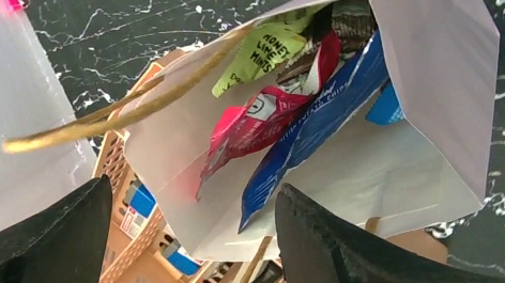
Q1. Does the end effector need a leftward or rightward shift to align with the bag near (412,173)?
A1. right

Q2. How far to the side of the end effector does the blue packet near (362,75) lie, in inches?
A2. 2.8 in to the right

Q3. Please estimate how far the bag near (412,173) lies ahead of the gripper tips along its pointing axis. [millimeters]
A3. about 26 mm

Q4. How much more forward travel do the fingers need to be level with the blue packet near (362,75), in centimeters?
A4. about 5.1 cm

